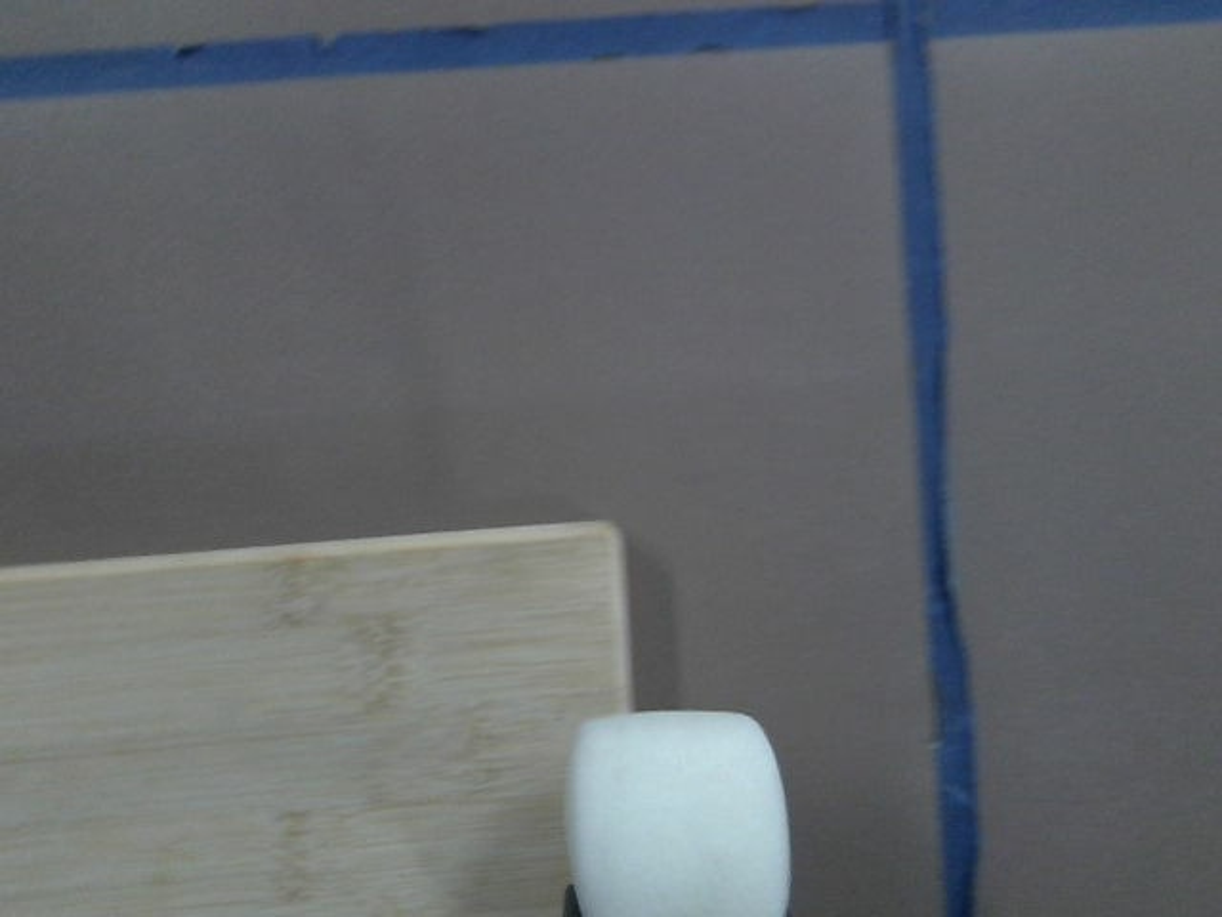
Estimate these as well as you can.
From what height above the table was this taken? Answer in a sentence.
The camera is 20.5 centimetres above the table.
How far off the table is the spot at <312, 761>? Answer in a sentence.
Relative to the table, the height of the spot at <312, 761> is 1.9 centimetres.
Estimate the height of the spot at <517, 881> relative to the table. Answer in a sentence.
Measured up from the table, the spot at <517, 881> is at 2.1 centimetres.
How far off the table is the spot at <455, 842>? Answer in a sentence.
The spot at <455, 842> is 2.0 centimetres above the table.
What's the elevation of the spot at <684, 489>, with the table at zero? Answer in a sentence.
Relative to the table, the height of the spot at <684, 489> is 0.0 centimetres.
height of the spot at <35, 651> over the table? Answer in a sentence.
Relative to the table, the height of the spot at <35, 651> is 1.8 centimetres.
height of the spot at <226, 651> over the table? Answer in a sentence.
Measured up from the table, the spot at <226, 651> is at 1.8 centimetres.
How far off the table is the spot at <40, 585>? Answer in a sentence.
Relative to the table, the height of the spot at <40, 585> is 1.8 centimetres.
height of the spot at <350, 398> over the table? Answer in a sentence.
The spot at <350, 398> is 0.0 centimetres above the table.
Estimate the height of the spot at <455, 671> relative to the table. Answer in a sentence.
Relative to the table, the height of the spot at <455, 671> is 1.9 centimetres.
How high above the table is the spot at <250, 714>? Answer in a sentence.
The spot at <250, 714> is 1.9 centimetres above the table.
